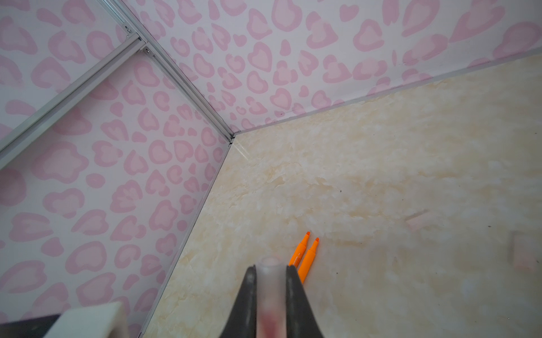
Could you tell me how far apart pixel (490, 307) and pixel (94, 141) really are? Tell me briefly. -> That's roughly 76.3 cm.
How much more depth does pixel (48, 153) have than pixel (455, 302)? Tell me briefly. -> 18.2 cm behind.
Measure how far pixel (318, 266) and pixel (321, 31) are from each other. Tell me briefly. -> I get 47.2 cm.
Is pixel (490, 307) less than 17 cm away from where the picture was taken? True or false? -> false
